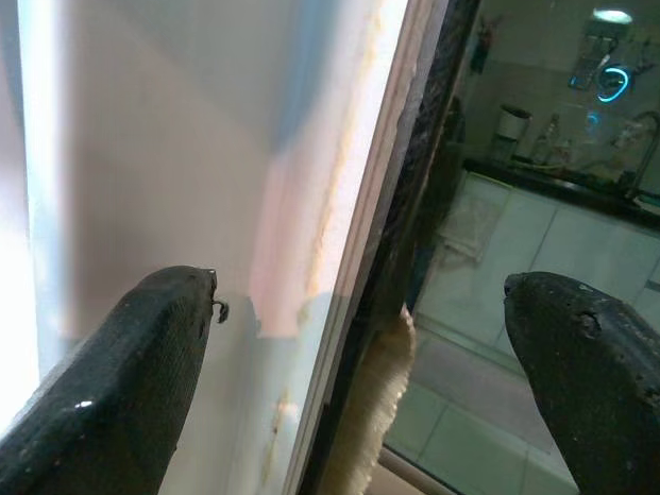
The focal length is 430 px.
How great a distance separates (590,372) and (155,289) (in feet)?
0.248

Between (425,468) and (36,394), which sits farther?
(425,468)

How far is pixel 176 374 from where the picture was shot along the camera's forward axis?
7.7cm

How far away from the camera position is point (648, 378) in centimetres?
6.2

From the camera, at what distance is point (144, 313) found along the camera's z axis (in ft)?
0.228

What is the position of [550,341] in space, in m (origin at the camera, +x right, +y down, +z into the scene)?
(0.043, 0.018, 0.084)

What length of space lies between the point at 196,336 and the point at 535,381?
0.070 m

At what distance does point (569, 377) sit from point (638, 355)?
0.016 m

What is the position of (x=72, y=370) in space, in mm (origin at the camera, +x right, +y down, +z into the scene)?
(-36, 17, 60)

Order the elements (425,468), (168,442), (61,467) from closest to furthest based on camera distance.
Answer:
(61,467) < (168,442) < (425,468)

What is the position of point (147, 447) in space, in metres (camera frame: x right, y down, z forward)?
(-0.028, 0.031, 0.067)

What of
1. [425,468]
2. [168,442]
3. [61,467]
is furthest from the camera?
[425,468]

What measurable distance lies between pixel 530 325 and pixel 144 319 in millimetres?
75

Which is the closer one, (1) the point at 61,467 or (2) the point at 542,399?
(1) the point at 61,467

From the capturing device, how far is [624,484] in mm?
67

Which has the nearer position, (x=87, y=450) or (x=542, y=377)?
(x=87, y=450)

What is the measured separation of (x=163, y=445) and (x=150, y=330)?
0.068 feet

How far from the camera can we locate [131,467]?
63 mm

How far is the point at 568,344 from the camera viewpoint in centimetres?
7.8

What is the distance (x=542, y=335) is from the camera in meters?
0.087

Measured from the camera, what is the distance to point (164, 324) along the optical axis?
7.0 cm

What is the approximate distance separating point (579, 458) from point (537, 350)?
0.80 inches

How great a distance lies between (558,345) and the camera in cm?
8.1
